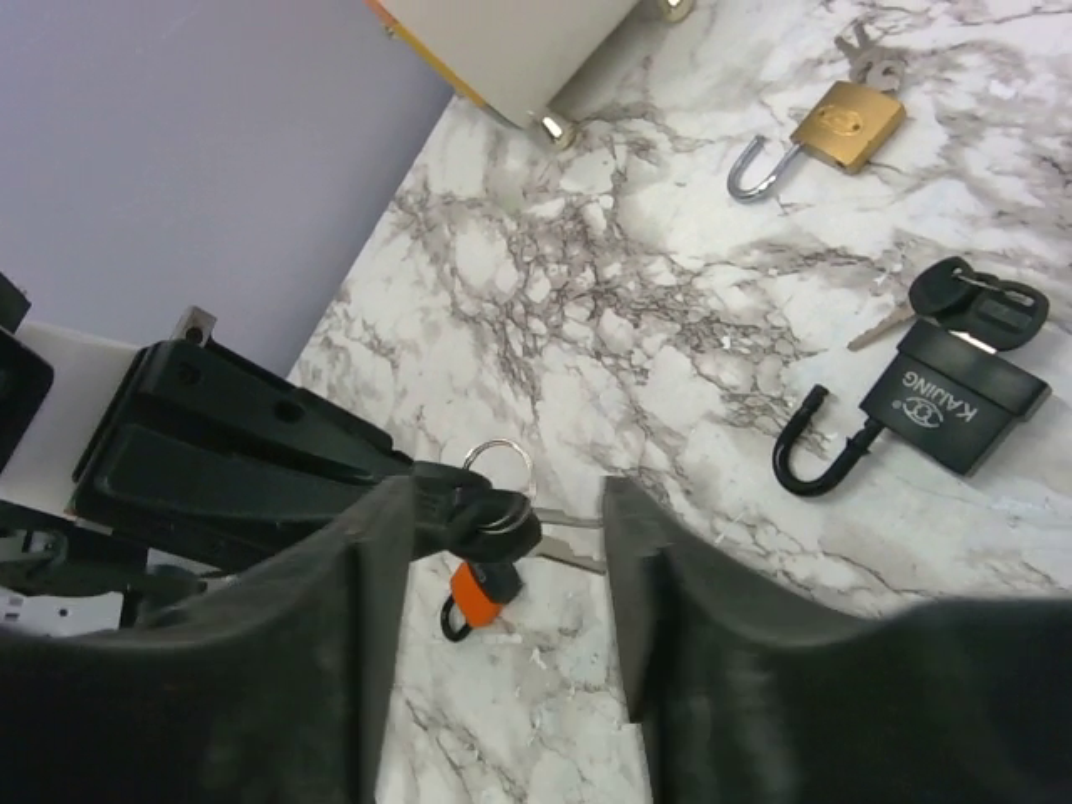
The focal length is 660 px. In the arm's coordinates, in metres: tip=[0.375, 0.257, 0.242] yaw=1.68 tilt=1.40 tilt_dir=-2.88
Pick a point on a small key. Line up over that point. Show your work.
Small key: pixel (947, 288)
Going straight down, the gripper lands at: (838, 605)
Offset right in the image: about 0.082 m
Offset up in the image: about 0.127 m
Image right, in the arm's axes = (cos(yaw), sin(yaw)) = (cos(1.68), sin(1.68)) = (-0.109, 0.994)
Image up, in the arm's axes = (-sin(yaw), cos(yaw)) = (-0.994, -0.109)
Move = offset right * image right + offset up * image up = 0.082 * (-0.109, 0.994) + 0.127 * (-0.994, -0.109) = (-0.135, 0.068) m
Goal = tip + move = (0.375, 0.257) + (-0.135, 0.068) = (0.240, 0.325) m
Length of the move = sqrt((-0.135)^2 + 0.068^2) = 0.151 m
Lined up already (within 0.02 m)? 0.151 >= 0.02, so no
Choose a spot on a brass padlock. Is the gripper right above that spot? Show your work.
Brass padlock: pixel (855, 118)
Going straight down, the gripper lands at: (838, 605)
Offset right in the image: about 0.070 m
Offset up in the image: about 0.243 m
Image right, in the arm's axes = (cos(yaw), sin(yaw)) = (cos(1.68), sin(1.68)) = (-0.109, 0.994)
Image up, in the arm's axes = (-sin(yaw), cos(yaw)) = (-0.994, -0.109)
Move = offset right * image right + offset up * image up = 0.070 * (-0.109, 0.994) + 0.243 * (-0.994, -0.109) = (-0.249, 0.043) m
Goal = tip + move = (0.375, 0.257) + (-0.249, 0.043) = (0.126, 0.300) m
Length of the move = sqrt((-0.249)^2 + 0.043^2) = 0.253 m
Lined up (within 0.02 m)? 0.253 >= 0.02, so no
